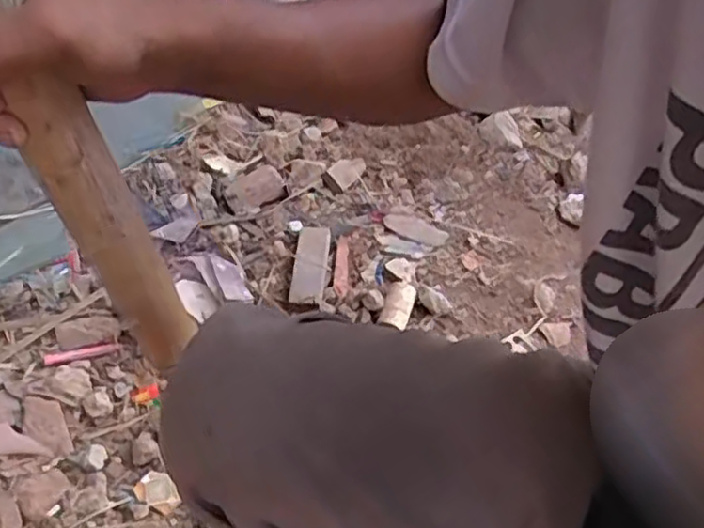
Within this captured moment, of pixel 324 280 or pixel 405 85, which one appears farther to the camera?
pixel 324 280

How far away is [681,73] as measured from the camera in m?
0.284

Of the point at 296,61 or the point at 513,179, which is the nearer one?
the point at 296,61

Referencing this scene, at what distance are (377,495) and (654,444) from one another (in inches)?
6.15

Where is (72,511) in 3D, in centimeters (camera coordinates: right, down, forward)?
(-31.4, 27.9, 74.9)

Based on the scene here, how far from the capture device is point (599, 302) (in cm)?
37.0

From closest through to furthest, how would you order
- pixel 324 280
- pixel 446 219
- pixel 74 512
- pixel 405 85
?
pixel 405 85
pixel 74 512
pixel 324 280
pixel 446 219

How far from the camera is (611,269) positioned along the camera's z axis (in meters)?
0.361

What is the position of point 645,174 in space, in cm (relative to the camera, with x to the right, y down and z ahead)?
(13.9, -4.3, 33.3)

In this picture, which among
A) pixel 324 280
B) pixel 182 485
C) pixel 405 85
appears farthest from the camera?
pixel 324 280

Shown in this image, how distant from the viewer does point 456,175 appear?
114.6 centimetres

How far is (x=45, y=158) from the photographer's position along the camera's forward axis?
32.5cm

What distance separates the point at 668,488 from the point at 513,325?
1.996 ft

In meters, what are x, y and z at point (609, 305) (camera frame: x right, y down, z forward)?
(0.135, 0.022, 0.369)

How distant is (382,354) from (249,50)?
177 millimetres

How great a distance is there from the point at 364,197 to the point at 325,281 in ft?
0.620

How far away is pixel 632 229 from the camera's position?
349mm

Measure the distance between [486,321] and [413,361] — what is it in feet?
1.992

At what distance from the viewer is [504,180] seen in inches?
44.60

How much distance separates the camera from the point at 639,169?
0.331 metres

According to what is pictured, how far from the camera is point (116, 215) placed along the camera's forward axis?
376 mm

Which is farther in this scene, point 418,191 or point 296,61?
point 418,191

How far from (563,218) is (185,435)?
89.3 centimetres
